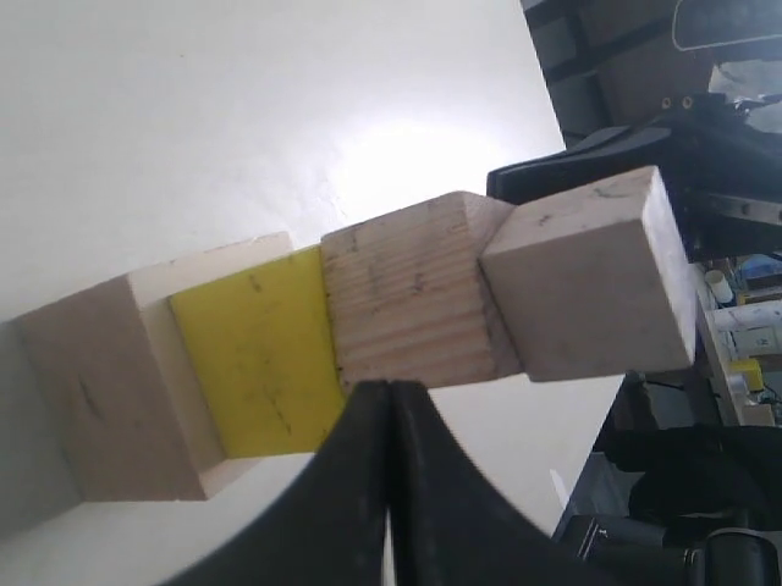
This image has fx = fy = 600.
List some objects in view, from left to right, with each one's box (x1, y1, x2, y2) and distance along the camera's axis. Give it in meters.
1. wooden block: [17, 234, 291, 501], 0.210 m
2. yellow block: [170, 247, 345, 458], 0.186 m
3. wooden block: [321, 192, 521, 391], 0.158 m
4. wooden block: [481, 167, 695, 381], 0.138 m
5. yellow block: [729, 358, 765, 392], 1.720 m
6. wooden block: [742, 404, 776, 427], 1.710 m

